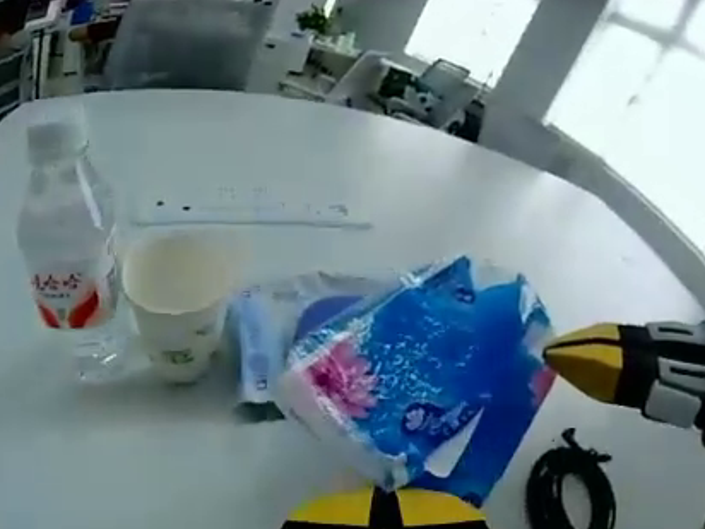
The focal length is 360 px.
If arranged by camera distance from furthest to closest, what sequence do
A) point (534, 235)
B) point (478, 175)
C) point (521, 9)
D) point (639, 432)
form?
1. point (521, 9)
2. point (478, 175)
3. point (534, 235)
4. point (639, 432)

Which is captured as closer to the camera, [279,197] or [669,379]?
[669,379]

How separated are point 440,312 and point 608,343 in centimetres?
10.3

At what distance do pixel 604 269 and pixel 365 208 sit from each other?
44.1cm

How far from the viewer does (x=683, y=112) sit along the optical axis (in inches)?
52.09

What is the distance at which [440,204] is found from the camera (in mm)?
510

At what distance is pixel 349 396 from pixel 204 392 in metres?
0.155

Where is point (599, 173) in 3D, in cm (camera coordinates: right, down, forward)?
(151.2, -62.5, 183.9)

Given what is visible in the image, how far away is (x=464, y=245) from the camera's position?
17.39 inches

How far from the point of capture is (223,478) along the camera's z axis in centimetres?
18.5

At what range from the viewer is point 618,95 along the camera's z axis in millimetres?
1737

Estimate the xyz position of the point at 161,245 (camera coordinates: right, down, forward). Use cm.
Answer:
(-12.1, -1.5, 20.8)

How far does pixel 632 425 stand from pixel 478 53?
11.822 feet

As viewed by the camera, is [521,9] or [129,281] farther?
[521,9]

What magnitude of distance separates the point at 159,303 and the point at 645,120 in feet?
8.359

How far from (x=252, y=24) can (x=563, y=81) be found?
233.6 centimetres

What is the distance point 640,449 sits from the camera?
0.836ft

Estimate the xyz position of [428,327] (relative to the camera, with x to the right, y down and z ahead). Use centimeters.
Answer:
(3.1, 2.6, 14.3)

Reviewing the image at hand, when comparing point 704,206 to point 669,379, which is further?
point 704,206

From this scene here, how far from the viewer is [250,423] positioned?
218 mm

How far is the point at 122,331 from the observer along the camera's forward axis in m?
0.243

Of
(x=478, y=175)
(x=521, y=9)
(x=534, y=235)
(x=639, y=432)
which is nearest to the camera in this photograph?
(x=639, y=432)

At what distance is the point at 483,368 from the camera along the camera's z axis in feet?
0.471
